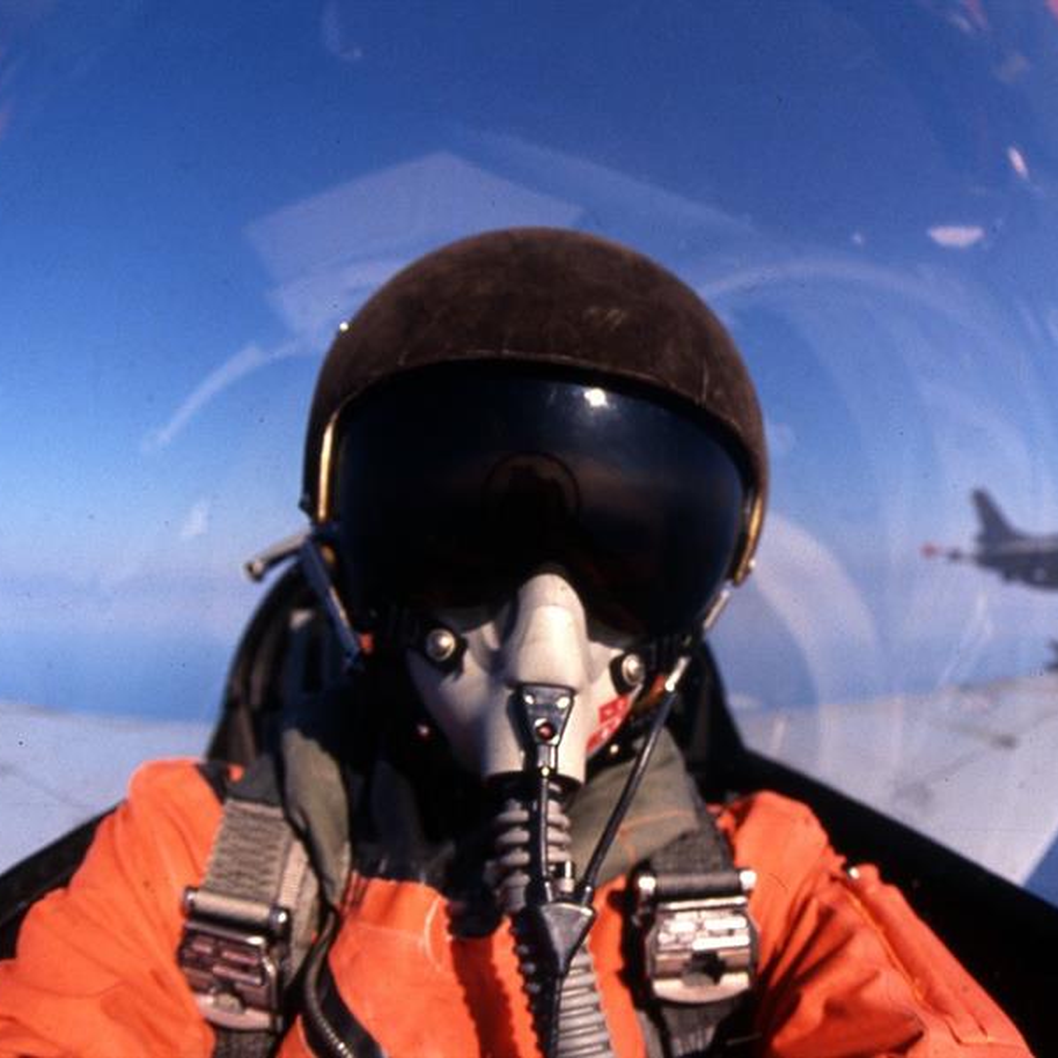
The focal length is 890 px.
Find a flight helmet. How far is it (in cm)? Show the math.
Pixel: (536, 483)
Endpoints: (520, 768), (541, 229)
Apparent size = √((541 - 520)² + (768 - 229)²) = 539 px
Physical size ≈ 29.8 cm
Distance from the camera = focal length · physical size / apparent size = 890 · 29.8 / 539 = 49.2 cm
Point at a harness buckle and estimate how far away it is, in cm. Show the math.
Pixel: (235, 960)
Endpoints: (213, 893), (254, 1030)
Apparent size = √((254 - 213)² + (1030 - 893)²) = 143 px
Physical size ≈ 7.3 cm
Distance from the camera = focal length · physical size / apparent size = 890 · 7.3 / 143 = 45.4 cm
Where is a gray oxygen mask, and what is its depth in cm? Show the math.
Pixel: (527, 682)
Endpoints: (414, 685), (641, 678)
Apparent size = √((641 - 414)² + (685 - 678)²) = 227 px
Physical size ≈ 11.9 cm
Distance from the camera = focal length · physical size / apparent size = 890 · 11.9 / 227 = 46.7 cm
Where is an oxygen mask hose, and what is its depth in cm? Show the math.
Pixel: (546, 886)
Endpoints: (525, 685), (567, 1055)
Apparent size = √((567 - 525)² + (1055 - 685)²) = 372 px
Physical size ≈ 16.9 cm
Distance from the camera = focal length · physical size / apparent size = 890 · 16.9 / 372 = 40.4 cm
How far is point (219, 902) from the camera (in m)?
0.46
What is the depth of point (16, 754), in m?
0.62
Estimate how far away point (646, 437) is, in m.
0.50
